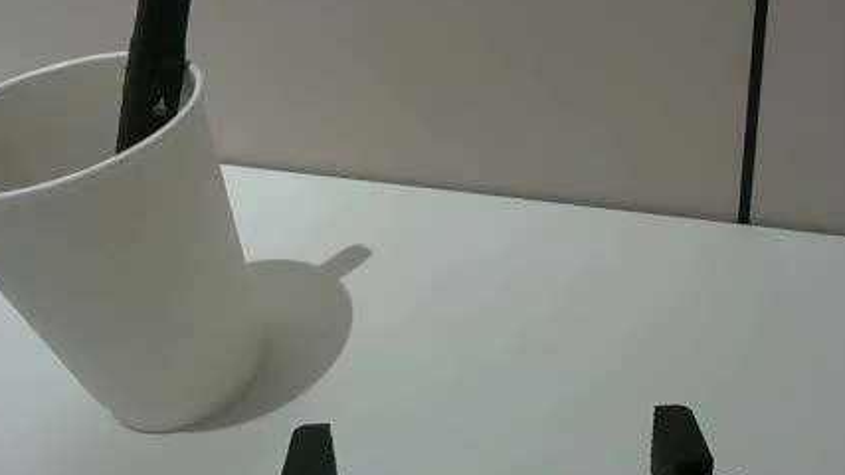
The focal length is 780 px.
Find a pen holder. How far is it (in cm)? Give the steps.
Pixel: (101, 254)
Edge pixels: (21, 317), (211, 140)
Span in the image = sqrt((211 - 21)^2 + (317 - 140)^2) = 260 px
Physical span: about 8.2 cm
Distance = focal length * physical span / span in the image = 780 * 8.2 / 260 = 24.6 cm
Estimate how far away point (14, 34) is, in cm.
46.4
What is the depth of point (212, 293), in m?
0.273
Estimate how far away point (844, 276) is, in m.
0.303
